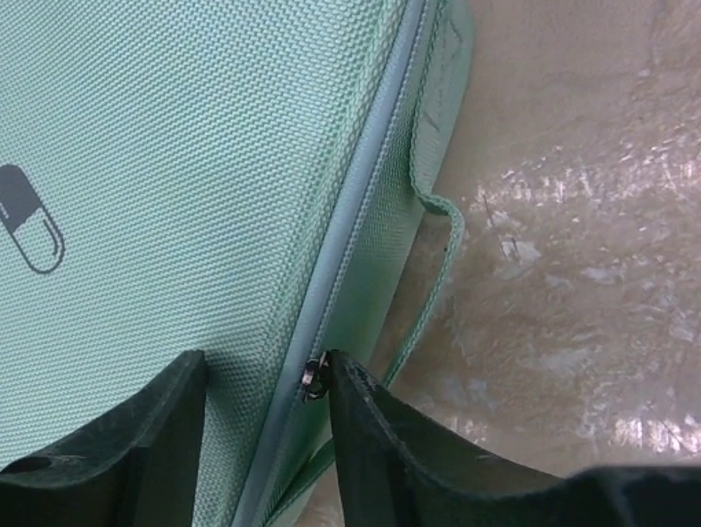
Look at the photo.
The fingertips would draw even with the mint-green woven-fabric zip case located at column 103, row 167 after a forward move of 44 mm.
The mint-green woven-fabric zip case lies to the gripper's left.
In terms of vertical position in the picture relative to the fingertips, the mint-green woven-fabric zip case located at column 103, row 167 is further up.
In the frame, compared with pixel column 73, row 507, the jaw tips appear higher.
